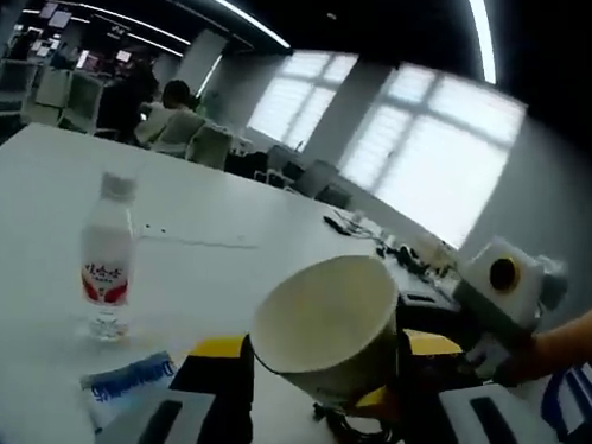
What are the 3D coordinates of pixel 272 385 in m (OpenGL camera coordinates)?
(-0.032, -0.194, -0.254)

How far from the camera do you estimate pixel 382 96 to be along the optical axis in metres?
2.725

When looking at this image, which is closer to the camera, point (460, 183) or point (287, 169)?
point (460, 183)

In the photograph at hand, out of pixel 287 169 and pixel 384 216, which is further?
pixel 287 169

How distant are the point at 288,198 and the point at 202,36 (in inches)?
212.45

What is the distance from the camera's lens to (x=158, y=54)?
4332 mm

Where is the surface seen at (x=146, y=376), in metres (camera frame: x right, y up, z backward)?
(-0.142, -0.139, -0.168)

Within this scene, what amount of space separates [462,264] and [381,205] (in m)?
1.044

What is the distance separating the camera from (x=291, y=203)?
1.163 meters

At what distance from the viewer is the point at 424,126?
7.765 ft

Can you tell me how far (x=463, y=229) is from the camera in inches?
79.07

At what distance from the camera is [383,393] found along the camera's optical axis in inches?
3.48

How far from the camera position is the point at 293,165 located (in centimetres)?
283.2

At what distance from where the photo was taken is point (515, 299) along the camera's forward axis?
0.387 ft

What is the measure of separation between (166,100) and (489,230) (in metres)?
3.014

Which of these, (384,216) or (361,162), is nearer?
(384,216)

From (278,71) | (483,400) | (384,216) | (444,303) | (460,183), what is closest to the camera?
(483,400)

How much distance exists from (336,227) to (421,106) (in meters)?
2.217

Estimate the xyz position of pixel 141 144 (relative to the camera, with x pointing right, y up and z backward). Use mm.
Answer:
(-1210, 603, -1621)

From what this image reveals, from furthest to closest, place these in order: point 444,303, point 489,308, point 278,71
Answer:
point 278,71 > point 444,303 > point 489,308

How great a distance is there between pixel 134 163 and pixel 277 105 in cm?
385.8

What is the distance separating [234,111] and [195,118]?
332.6 cm

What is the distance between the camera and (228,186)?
0.919m
